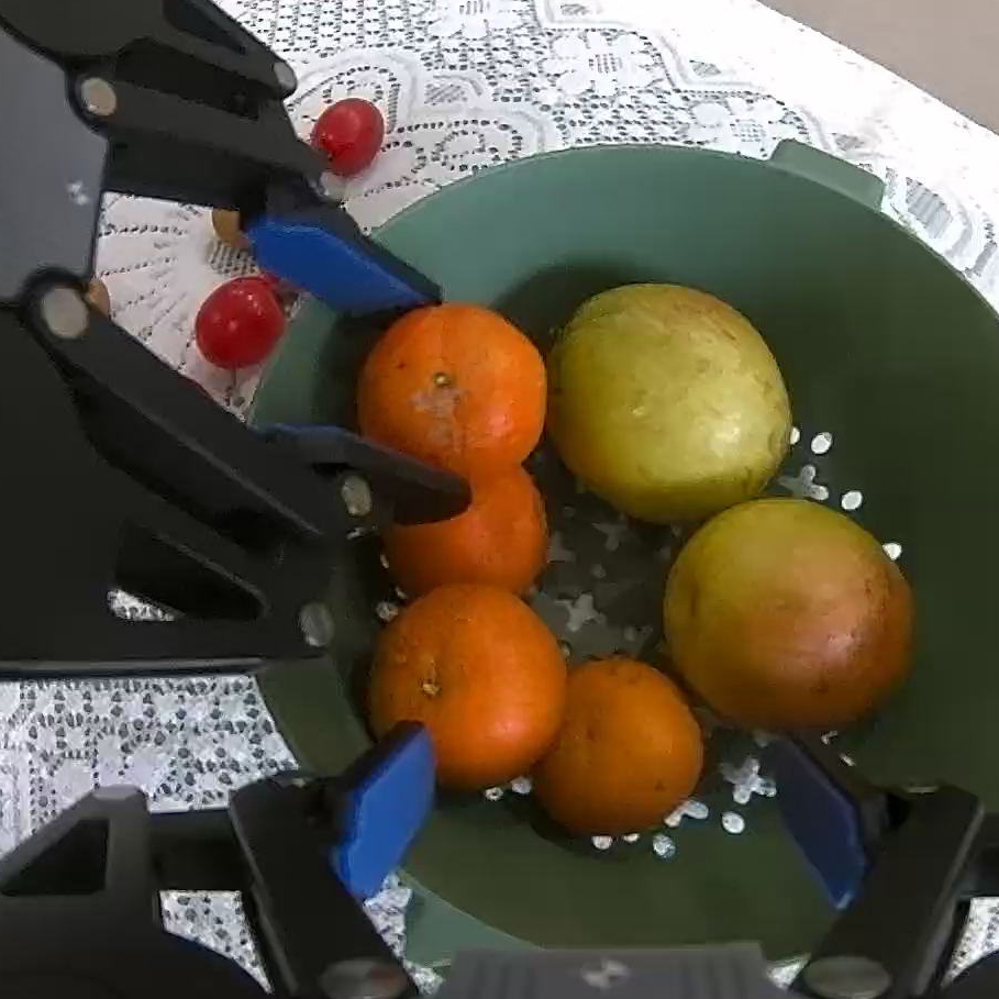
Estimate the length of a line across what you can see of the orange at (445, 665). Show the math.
Actual span ≈ 4.6 cm
Edge pixels: (389, 624), (550, 742)
Span in the image = √((550 - 389)² + (742 - 624)²) = 200 px
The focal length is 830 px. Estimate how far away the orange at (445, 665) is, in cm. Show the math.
Depth = focal length × actual span / span in the image = 830 × 4.6 / 200 = 19.1 cm
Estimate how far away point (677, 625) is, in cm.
20.3
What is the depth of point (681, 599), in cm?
20.3
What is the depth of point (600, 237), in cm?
21.8
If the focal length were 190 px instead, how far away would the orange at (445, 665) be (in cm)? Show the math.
Depth = focal length × actual span / span in the image = 190 × 4.6 / 200 = 4.4 cm
